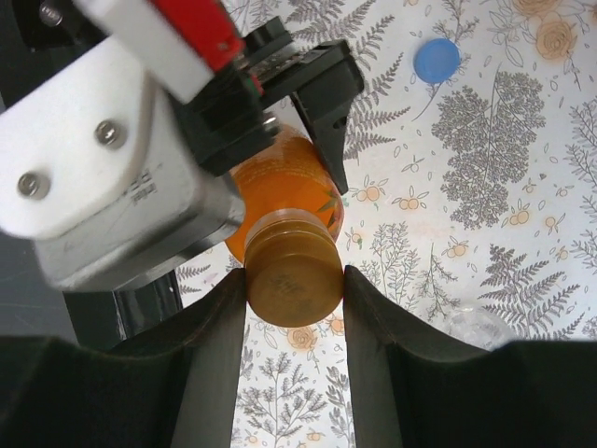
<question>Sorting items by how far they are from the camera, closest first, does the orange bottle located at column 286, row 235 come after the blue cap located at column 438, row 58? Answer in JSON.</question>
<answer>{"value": "no"}</answer>
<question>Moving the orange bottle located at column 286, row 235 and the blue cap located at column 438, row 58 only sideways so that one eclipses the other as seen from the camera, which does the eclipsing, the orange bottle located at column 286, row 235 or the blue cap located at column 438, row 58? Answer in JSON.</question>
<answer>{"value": "the orange bottle"}</answer>
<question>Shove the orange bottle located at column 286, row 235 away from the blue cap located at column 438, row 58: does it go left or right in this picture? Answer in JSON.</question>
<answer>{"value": "left"}</answer>
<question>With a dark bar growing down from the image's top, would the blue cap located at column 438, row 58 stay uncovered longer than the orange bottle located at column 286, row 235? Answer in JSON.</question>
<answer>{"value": "no"}</answer>
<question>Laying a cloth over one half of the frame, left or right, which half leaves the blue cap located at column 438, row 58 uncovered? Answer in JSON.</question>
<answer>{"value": "left"}</answer>
